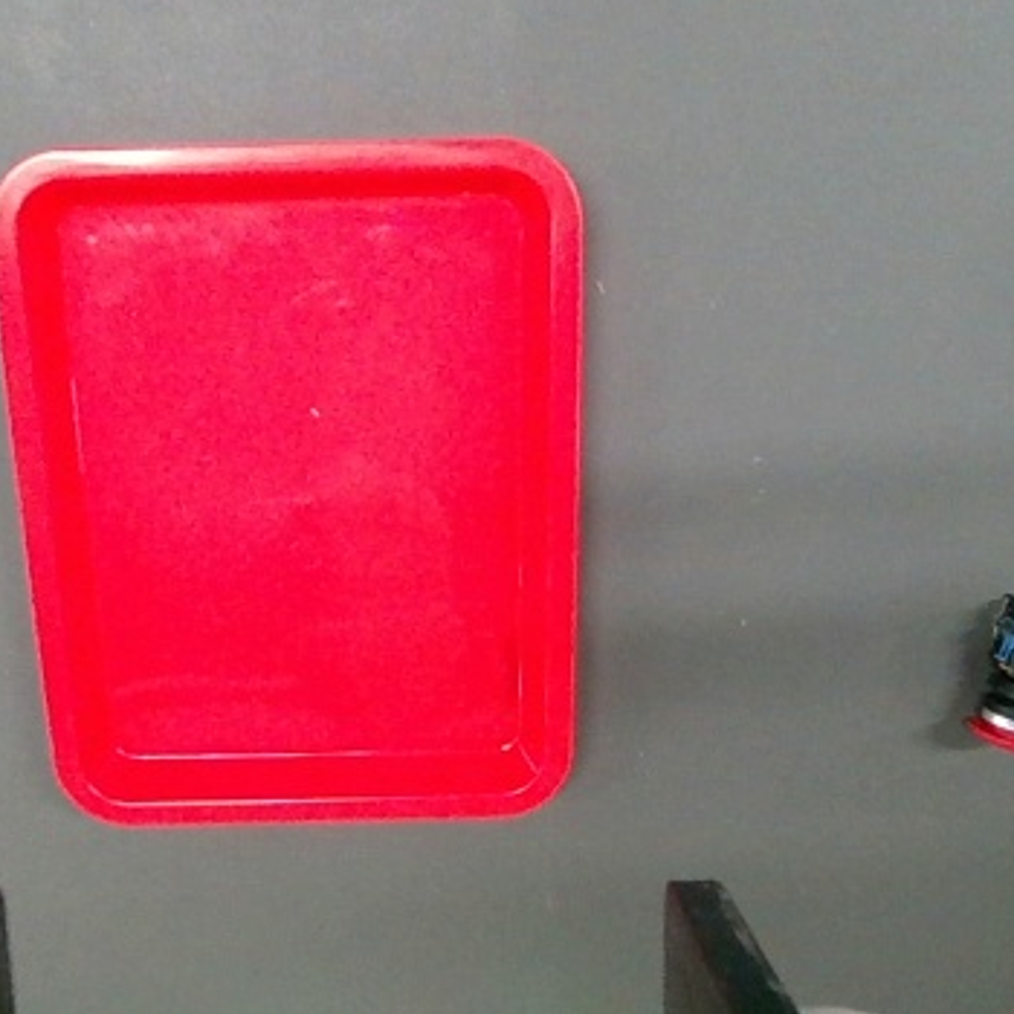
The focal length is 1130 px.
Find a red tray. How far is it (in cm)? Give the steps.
Pixel: (296, 360)
Endpoints: (282, 145), (303, 817)
Span in pixels = sqrt((303 - 282)^2 + (817 - 145)^2) = 672 px
Physical span ≈ 33.4 cm
Depth = focal length * physical span / span in pixels = 1130 * 33.4 / 672 = 56.2 cm
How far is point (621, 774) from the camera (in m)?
0.608
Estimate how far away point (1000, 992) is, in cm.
64.9
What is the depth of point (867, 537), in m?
0.572
